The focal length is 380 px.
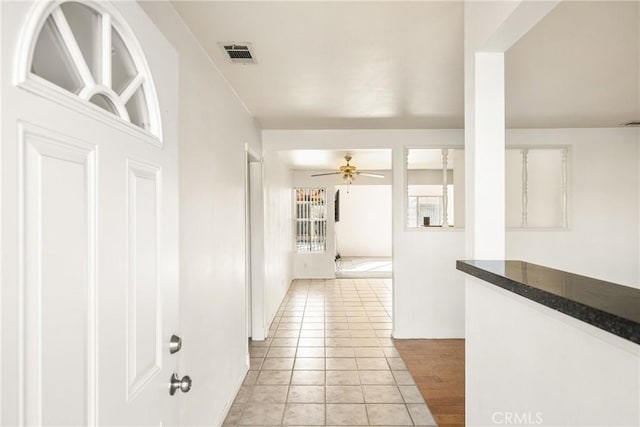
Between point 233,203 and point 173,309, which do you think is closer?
point 173,309

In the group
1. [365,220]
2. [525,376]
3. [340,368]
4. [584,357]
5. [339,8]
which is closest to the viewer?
[584,357]

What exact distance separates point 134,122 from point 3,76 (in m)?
0.51

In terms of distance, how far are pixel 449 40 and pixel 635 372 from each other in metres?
1.85

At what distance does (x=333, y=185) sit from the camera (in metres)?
8.24

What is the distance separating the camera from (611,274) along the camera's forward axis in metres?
4.42

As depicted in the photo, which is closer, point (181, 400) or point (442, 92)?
point (181, 400)

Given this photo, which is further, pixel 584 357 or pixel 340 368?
pixel 340 368

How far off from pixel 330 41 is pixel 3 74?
5.86 feet

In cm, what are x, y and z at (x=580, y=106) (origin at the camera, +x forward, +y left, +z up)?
(350, -241, 99)

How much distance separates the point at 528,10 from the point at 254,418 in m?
2.80

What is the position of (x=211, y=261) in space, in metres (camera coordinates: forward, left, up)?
(2.37, 0.68, -0.30)

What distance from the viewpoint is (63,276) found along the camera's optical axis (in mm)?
726

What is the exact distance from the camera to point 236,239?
314 cm

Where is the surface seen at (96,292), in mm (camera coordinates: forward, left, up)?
(819, 484, -171)

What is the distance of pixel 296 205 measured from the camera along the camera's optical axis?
827 centimetres

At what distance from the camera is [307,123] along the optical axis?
4152 millimetres

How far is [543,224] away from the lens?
4.59m

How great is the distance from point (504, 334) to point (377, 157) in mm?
5348

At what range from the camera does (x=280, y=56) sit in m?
2.32

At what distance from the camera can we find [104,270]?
848 millimetres

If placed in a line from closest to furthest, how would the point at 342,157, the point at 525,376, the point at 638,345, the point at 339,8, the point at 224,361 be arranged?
1. the point at 638,345
2. the point at 525,376
3. the point at 339,8
4. the point at 224,361
5. the point at 342,157

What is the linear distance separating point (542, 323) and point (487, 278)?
0.91 feet
